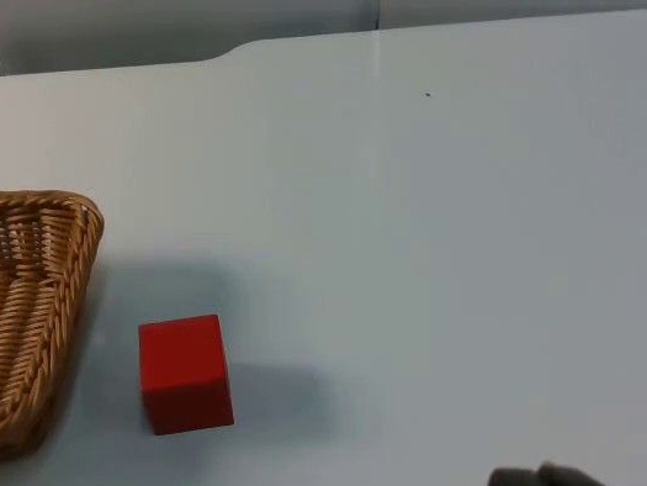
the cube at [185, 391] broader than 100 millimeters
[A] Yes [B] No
B

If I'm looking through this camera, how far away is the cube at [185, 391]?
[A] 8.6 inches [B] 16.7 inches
B

